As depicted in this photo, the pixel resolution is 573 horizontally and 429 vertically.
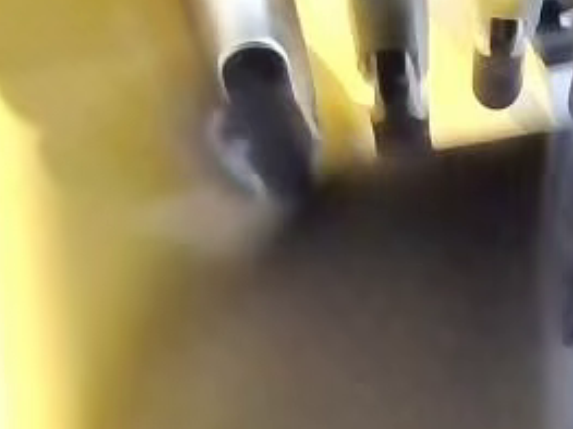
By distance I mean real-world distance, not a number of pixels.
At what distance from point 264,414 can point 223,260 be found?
0.04 metres

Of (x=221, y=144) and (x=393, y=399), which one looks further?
(x=221, y=144)

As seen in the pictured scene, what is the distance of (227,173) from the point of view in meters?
0.15

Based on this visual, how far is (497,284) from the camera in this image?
4.52 inches

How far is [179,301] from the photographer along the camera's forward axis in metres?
0.15

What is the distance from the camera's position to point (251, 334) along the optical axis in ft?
0.44

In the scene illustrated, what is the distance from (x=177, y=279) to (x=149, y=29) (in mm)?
58

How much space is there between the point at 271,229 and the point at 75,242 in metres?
0.04

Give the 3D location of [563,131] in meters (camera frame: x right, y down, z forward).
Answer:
(0.053, -0.016, 0.126)

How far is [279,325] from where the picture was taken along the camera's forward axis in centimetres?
13.0

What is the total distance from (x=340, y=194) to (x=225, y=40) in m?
0.04

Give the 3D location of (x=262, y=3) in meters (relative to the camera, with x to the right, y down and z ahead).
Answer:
(-0.003, -0.031, 0.107)

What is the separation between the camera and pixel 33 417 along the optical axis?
15.5 cm

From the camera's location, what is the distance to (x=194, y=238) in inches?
6.04

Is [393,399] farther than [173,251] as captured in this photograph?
No

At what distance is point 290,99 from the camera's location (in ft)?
0.39

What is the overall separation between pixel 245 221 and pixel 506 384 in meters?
0.07

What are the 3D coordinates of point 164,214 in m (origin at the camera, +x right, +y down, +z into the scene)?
(-0.026, 0.000, 0.159)

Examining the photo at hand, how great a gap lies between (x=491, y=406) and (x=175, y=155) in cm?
9.1

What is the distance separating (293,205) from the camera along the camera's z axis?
0.14m
